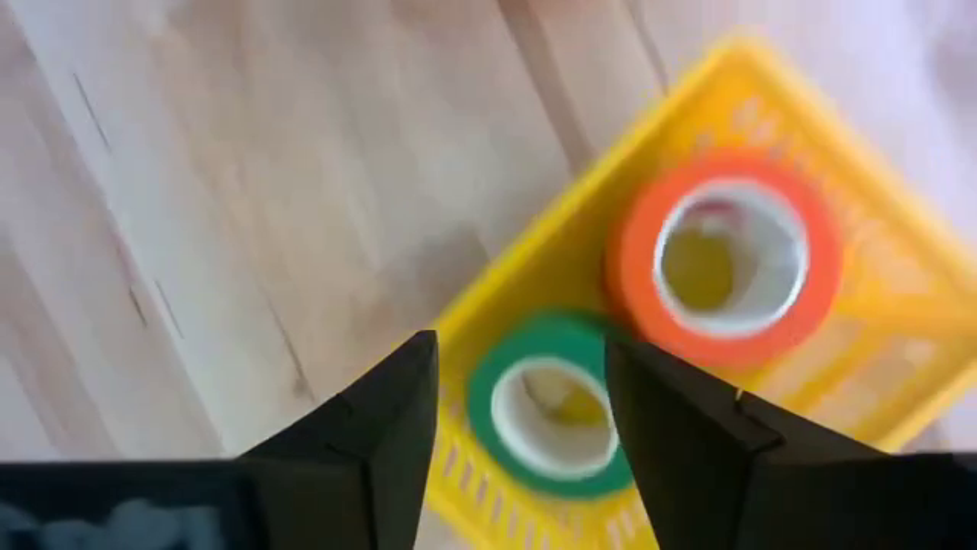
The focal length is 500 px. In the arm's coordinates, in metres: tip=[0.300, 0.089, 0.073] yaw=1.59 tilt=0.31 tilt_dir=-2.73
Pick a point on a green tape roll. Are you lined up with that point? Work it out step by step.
Green tape roll: pixel (551, 401)
Spot straight below the gripper: (539, 324)
Gap right in the image: about 0.004 m
Gap up in the image: about -0.033 m
Image right, in the arm's axes = (cos(yaw), sin(yaw)) = (cos(1.59), sin(1.59)) = (-0.019, 1.000)
Image up, in the arm's axes = (-sin(yaw), cos(yaw)) = (-1.000, -0.019)
Move = gap right * image right + gap up * image up = 0.004 * (-0.019, 1.000) + (-0.033) * (-1.000, -0.019) = (0.033, 0.005) m
New position = tip + move = (0.300, 0.089) + (0.033, 0.005) = (0.333, 0.094) m
Length of the move = sqrt(0.033^2 + 0.005^2) = 0.033 m
Lined up (within 0.02 m)? 0.033 >= 0.02, so no
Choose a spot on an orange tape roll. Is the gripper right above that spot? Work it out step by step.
Orange tape roll: pixel (725, 262)
Spot straight below the gripper: (539, 324)
Gap right in the image: about 0.066 m
Gap up in the image: about 0.018 m
Image right, in the arm's axes = (cos(yaw), sin(yaw)) = (cos(1.59), sin(1.59)) = (-0.019, 1.000)
Image up, in the arm's axes = (-sin(yaw), cos(yaw)) = (-1.000, -0.019)
Move = gap right * image right + gap up * image up = 0.066 * (-0.019, 1.000) + 0.018 * (-1.000, -0.019) = (-0.019, 0.066) m
New position = tip + move = (0.300, 0.089) + (-0.019, 0.066) = (0.281, 0.155) m
Length of the move = sqrt((-0.019)^2 + 0.066^2) = 0.069 m
Lined up (within 0.02 m)? 0.069 >= 0.02, so no
